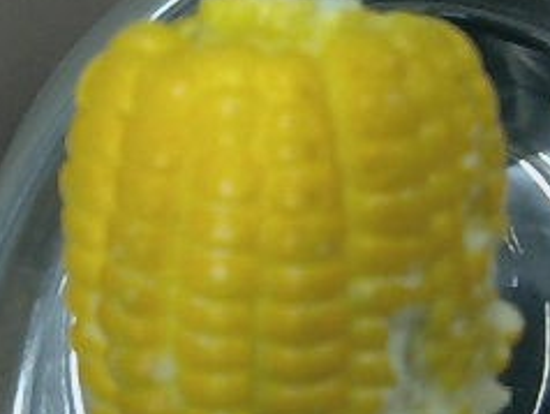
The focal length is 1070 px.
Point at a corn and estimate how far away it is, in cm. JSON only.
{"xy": [283, 181], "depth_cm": 11.1}
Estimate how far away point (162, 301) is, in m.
0.113
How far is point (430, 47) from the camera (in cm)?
11.7
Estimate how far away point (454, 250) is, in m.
0.115
